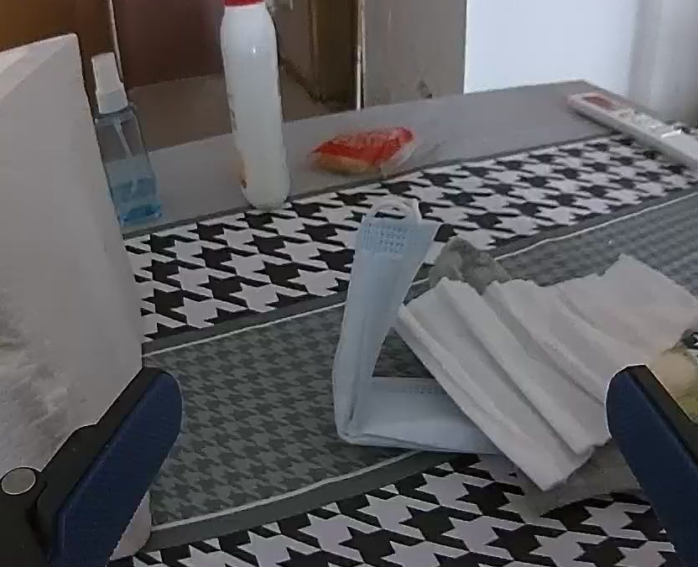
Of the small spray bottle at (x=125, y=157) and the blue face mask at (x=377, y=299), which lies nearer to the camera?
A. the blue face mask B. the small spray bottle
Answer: A.
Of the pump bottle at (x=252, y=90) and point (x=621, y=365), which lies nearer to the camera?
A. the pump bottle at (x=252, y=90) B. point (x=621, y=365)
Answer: B.
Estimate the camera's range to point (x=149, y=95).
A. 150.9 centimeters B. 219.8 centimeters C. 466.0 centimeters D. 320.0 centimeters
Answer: D.
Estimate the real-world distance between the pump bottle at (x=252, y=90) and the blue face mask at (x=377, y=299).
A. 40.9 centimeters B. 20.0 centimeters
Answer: B.
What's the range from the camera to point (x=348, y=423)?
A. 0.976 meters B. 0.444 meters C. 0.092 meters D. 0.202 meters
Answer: D.
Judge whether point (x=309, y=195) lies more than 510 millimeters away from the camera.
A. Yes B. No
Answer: B.
